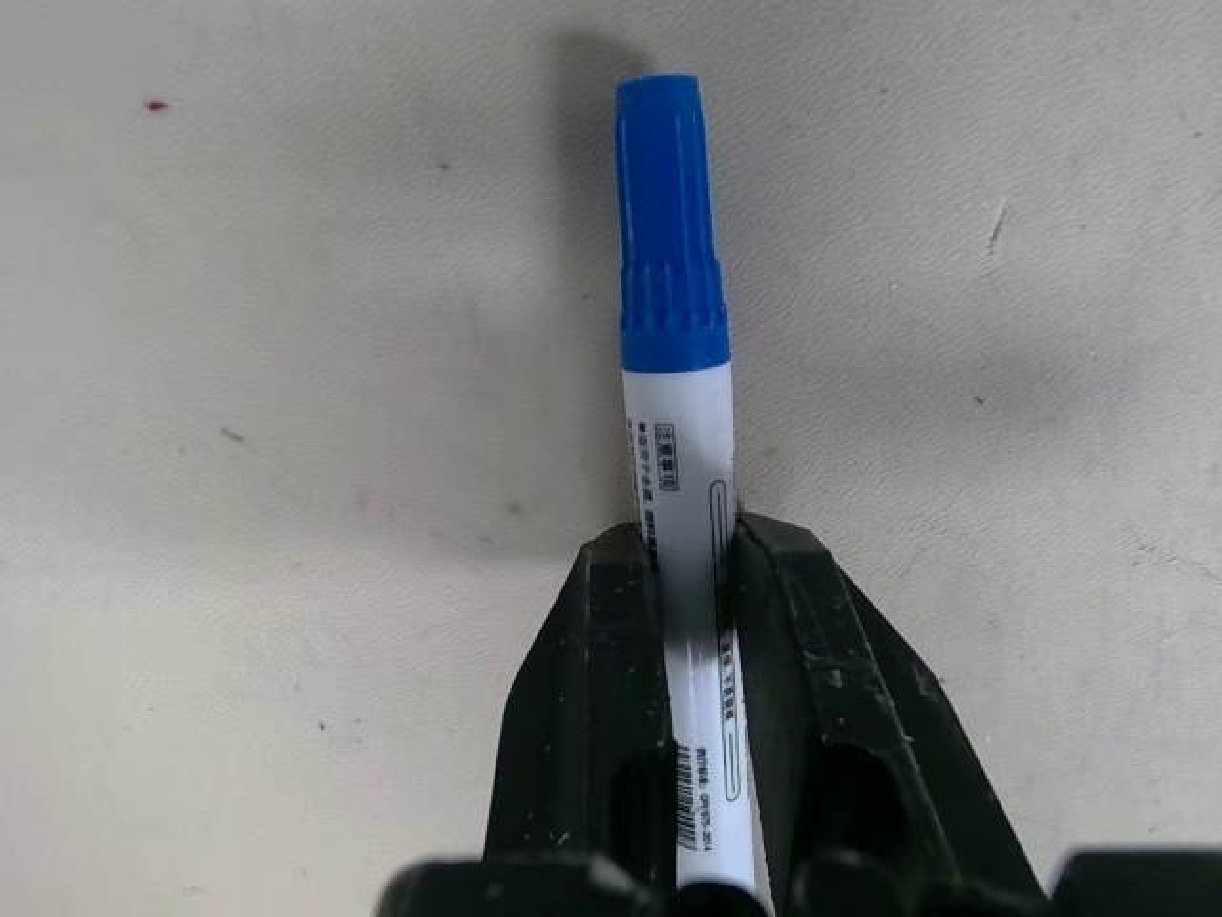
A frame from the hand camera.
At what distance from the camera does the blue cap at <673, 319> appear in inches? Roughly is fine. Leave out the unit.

3

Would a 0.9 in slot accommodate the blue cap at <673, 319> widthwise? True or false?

True

